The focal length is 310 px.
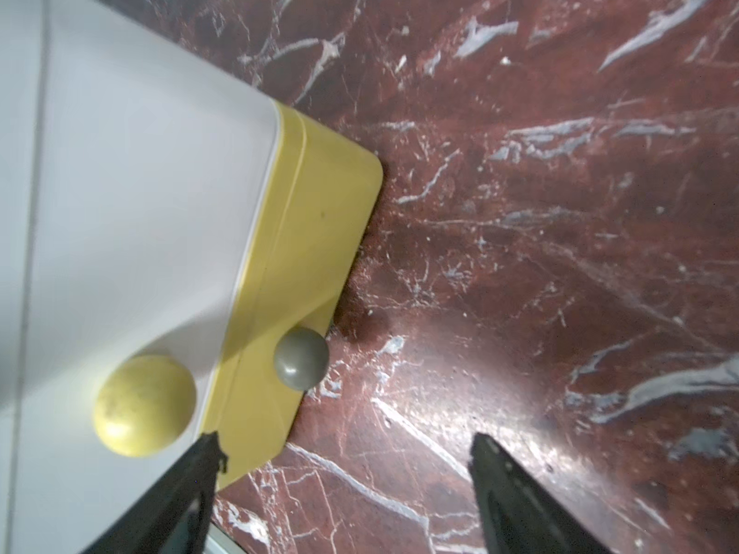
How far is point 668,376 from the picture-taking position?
11.5 centimetres

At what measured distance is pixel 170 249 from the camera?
9.2 cm

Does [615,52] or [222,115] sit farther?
[615,52]

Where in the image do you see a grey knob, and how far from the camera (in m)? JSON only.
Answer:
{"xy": [300, 357], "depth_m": 0.146}

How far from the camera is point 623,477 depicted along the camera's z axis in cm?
12.1

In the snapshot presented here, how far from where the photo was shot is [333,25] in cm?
18.7

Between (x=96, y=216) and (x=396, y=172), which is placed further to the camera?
(x=396, y=172)

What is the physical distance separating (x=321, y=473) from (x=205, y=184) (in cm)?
18.0

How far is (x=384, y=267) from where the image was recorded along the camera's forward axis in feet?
0.565

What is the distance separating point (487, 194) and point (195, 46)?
30.2 cm

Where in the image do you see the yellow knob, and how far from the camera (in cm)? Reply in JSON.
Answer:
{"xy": [145, 405], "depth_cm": 8.5}

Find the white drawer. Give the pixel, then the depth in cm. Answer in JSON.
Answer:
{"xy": [136, 192], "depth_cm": 7.9}

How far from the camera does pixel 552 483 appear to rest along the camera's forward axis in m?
0.133

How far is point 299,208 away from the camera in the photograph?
126 mm

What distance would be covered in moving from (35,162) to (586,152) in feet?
0.550

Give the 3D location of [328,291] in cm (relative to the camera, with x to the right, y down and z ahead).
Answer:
(-2.3, 0.7, 17.0)

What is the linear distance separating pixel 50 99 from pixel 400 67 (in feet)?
0.494

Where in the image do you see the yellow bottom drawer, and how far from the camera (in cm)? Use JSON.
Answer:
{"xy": [314, 240], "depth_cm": 14.3}

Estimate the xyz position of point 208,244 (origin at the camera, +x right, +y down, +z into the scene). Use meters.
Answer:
(-0.055, -0.010, 0.101)

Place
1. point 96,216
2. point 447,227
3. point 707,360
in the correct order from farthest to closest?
1. point 447,227
2. point 707,360
3. point 96,216

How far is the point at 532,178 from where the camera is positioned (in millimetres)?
134
